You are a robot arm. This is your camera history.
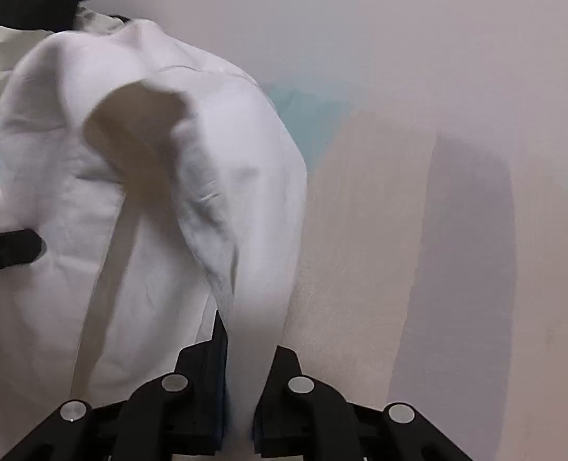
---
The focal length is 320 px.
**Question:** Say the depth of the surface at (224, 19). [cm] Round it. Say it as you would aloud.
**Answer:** fifty-seven centimetres

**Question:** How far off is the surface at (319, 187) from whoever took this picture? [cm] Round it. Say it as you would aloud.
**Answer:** forty-two centimetres

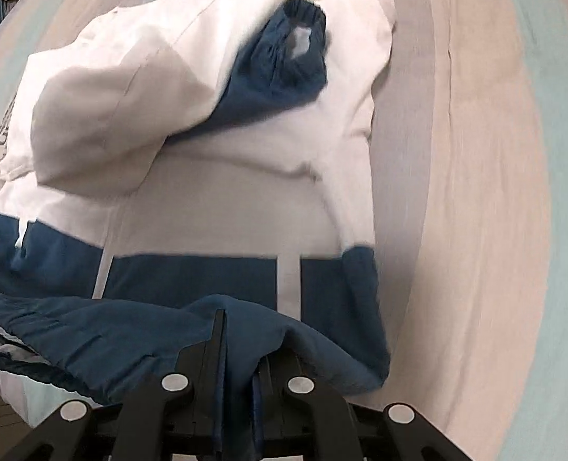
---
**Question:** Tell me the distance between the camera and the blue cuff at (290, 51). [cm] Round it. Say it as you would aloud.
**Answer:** twenty-six centimetres

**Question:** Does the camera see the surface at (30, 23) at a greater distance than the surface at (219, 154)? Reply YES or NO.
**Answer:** YES

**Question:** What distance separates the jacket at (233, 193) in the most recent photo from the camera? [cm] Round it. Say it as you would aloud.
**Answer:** twenty-eight centimetres

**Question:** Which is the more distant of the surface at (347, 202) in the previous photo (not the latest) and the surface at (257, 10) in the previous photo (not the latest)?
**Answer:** the surface at (257, 10) in the previous photo (not the latest)

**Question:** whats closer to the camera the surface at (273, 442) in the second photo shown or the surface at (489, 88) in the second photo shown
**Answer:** the surface at (273, 442) in the second photo shown

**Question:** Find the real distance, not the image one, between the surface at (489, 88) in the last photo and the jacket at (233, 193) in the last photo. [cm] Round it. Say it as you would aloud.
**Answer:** twenty-nine centimetres

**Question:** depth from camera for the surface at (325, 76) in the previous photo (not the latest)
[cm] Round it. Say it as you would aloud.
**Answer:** sixty-two centimetres

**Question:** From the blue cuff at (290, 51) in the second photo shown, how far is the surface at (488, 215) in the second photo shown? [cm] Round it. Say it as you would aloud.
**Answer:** twenty-three centimetres

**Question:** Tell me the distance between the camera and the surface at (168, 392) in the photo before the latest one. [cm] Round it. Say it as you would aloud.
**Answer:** seven centimetres

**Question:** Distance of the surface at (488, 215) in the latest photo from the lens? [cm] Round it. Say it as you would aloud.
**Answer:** twenty-five centimetres

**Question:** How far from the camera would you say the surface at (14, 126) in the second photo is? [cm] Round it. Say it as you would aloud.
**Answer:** thirty-one centimetres

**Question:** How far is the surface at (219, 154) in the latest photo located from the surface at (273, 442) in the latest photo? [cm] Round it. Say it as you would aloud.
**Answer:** twenty-six centimetres

